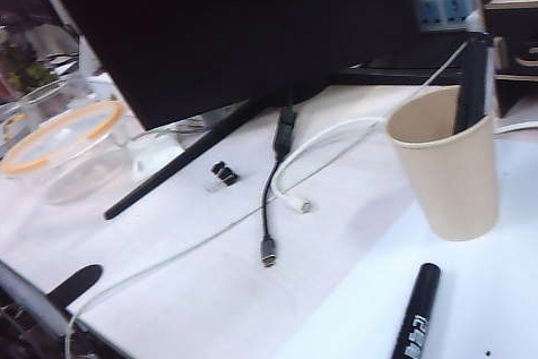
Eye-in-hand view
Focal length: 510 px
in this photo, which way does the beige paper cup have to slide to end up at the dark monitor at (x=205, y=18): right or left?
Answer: Left
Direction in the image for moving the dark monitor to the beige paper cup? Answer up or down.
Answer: Down
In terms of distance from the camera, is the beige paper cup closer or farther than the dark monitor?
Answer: Closer
